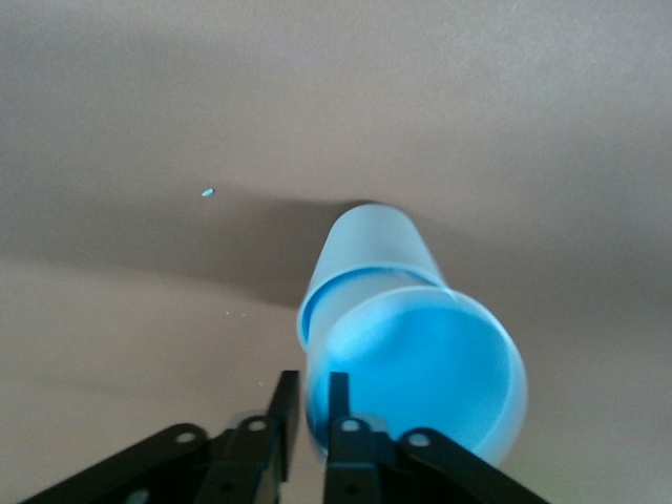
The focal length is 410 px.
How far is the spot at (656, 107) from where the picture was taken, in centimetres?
Around 23.2 cm
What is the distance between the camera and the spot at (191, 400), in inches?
Around 12.7 in
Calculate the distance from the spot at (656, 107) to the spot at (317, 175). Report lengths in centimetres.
Around 19.9 cm
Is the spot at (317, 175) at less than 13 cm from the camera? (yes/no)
No
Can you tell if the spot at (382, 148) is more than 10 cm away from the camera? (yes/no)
Yes
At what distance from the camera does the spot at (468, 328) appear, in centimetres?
Around 18.7 cm
